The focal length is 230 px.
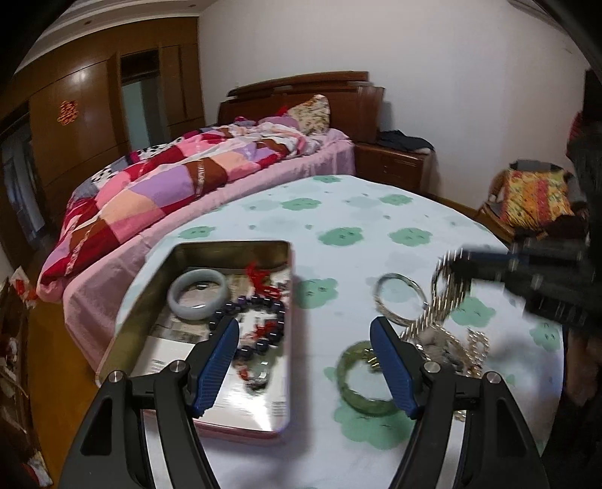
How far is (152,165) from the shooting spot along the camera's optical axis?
2.933ft

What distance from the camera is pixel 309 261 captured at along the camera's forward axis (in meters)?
0.295

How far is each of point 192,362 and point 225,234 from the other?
0.968ft

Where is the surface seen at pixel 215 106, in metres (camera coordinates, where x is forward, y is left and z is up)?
(2.660, 1.292, 2.228)

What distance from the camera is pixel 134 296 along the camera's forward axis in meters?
0.242

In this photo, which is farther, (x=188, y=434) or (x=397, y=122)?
(x=397, y=122)

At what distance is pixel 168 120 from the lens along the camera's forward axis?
7.755 feet

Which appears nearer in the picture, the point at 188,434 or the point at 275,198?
the point at 188,434

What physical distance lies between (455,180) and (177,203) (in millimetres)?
1912

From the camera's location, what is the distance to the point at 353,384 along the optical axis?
0.166 meters

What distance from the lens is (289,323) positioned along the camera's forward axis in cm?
16.4

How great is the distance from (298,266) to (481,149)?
1861 mm

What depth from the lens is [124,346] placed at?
0.485 ft

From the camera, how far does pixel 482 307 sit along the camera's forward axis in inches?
8.13

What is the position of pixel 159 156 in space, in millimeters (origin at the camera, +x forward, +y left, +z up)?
(949, 752, 538)

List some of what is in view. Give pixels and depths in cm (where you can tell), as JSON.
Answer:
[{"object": "pale jade bangle", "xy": [198, 297]}, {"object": "open metal tin", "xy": [233, 245], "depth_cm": 26.1}, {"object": "silver bangle", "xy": [401, 297]}, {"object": "silvery bead chain", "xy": [448, 297]}, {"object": "dark bead bracelet", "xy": [260, 307]}, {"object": "green bangle", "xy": [361, 388]}]

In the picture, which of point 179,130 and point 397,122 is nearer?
point 397,122

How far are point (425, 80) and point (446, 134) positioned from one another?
469mm
